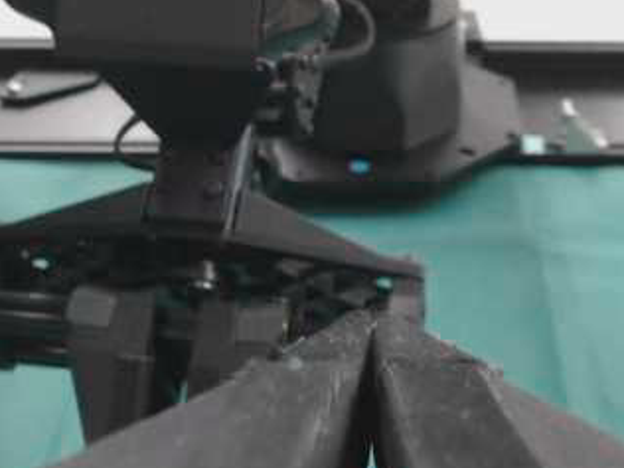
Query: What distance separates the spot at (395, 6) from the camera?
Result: That's 0.643m.
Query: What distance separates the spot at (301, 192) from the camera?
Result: That's 0.662m.
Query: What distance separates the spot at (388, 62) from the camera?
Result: That's 0.645m.
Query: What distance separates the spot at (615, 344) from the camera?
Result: That's 0.562m.
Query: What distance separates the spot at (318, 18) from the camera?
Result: That's 0.351m.
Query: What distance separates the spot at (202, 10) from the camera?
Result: That's 0.301m.
